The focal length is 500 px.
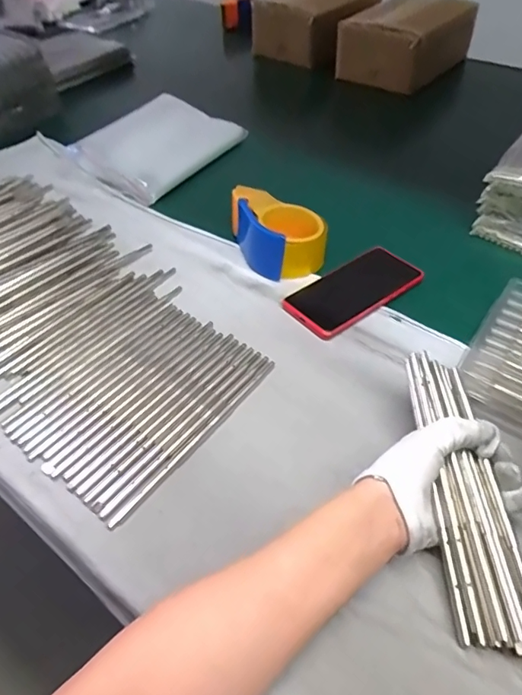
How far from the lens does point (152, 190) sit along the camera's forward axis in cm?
69.8

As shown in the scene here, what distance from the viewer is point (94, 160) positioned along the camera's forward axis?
733mm

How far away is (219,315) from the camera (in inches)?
22.06

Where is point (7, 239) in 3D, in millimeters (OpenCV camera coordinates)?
(-313, -134, 614)

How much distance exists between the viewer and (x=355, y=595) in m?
0.346

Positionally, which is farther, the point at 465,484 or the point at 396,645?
the point at 465,484

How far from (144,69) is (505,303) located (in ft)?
4.266

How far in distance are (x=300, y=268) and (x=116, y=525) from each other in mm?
354

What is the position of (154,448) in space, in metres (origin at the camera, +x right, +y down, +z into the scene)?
(-0.094, 0.089, 0.440)

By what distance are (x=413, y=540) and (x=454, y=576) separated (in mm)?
40

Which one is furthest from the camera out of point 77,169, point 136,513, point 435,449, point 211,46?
point 211,46

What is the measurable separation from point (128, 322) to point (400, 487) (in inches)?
13.41

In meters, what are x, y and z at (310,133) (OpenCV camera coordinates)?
(0.112, -0.490, 1.137)

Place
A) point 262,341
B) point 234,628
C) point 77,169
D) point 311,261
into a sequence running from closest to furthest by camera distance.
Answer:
point 234,628
point 262,341
point 311,261
point 77,169

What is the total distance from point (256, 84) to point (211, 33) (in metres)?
0.461

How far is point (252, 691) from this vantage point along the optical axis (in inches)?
11.84

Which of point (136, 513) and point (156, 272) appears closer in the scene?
point (136, 513)

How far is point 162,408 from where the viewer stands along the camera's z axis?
46.3cm

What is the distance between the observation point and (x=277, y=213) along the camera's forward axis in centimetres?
59.6

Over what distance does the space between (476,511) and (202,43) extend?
1.507 m

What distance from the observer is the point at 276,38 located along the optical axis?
1043mm

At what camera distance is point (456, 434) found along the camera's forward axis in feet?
1.216

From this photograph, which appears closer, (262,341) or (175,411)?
(175,411)
